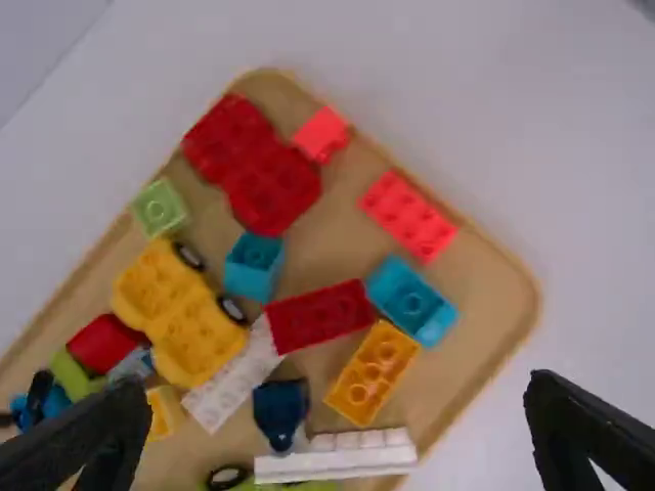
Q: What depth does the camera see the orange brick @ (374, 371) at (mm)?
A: The orange brick @ (374, 371) sits about 256 millimeters away.
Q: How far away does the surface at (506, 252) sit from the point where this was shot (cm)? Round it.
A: I'd estimate 27 centimeters.
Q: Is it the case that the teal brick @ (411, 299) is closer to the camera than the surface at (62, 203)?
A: Yep.
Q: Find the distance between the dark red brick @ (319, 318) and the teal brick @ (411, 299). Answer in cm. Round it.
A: 6 centimeters
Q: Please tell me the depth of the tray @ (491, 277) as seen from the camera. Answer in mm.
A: 275 millimeters.
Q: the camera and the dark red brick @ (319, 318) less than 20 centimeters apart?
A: Nope.
